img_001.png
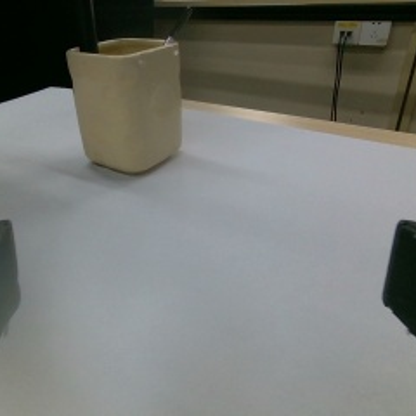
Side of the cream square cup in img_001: left.
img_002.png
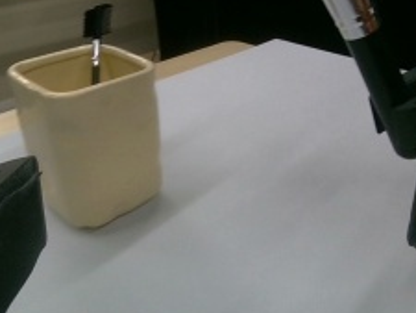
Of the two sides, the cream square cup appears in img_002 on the left.
